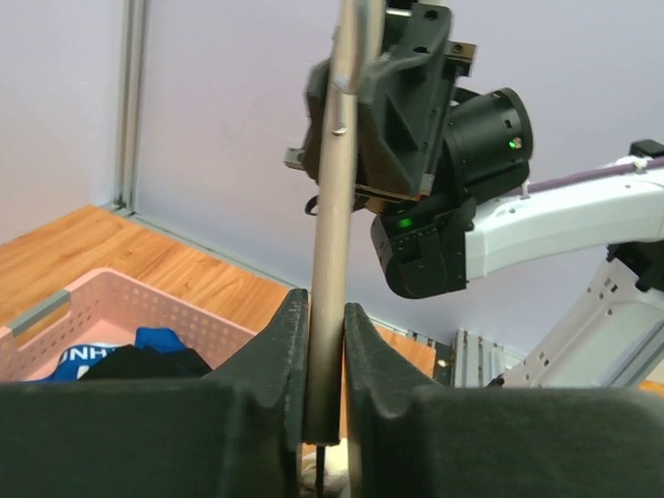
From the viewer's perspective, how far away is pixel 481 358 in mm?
800

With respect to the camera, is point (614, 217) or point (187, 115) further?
point (187, 115)

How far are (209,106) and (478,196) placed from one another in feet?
2.059

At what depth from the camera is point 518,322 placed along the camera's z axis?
2.686ft

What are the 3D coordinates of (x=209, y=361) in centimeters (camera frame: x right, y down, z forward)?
(-16.7, 15.2, 60.5)

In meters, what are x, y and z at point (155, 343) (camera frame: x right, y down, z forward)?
(-0.222, 0.119, 0.559)

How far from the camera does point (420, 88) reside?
0.221 meters

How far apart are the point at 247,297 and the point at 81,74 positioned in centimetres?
44.8

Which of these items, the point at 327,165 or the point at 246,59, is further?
the point at 246,59

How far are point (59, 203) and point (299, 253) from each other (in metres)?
0.436

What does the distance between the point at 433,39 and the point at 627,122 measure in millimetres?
564

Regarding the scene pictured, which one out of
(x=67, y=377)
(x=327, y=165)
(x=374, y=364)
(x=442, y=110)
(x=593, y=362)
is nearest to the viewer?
(x=374, y=364)

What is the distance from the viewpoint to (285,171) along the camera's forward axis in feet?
2.700

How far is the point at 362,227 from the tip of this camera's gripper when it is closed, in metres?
0.682

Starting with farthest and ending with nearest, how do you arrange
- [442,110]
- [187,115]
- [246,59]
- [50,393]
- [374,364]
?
[187,115]
[246,59]
[442,110]
[374,364]
[50,393]

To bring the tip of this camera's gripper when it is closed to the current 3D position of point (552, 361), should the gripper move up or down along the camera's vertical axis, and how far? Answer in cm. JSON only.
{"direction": "down", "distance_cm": 9.6}

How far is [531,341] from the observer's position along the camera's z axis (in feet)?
2.716

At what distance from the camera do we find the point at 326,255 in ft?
0.439

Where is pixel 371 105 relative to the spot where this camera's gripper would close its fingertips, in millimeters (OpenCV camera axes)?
(14, -72, 13)

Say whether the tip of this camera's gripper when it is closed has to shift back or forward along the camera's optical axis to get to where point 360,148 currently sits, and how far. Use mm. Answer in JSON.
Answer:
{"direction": "forward", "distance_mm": 43}

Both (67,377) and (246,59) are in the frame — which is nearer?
(67,377)

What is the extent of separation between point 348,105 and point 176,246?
28.99 inches

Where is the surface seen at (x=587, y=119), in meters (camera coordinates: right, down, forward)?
(0.371, -0.188, 0.645)

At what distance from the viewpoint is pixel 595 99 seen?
0.631 m

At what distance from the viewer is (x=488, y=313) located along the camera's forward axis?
83.0 cm

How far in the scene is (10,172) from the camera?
2.179 ft

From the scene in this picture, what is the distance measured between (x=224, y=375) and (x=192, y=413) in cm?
4.8
